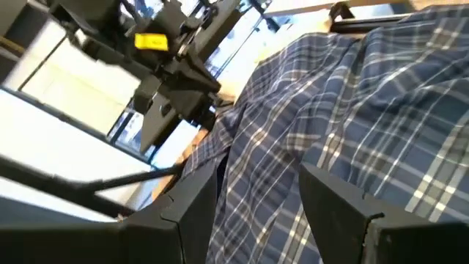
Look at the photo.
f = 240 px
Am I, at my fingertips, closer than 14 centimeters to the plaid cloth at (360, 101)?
Nope.
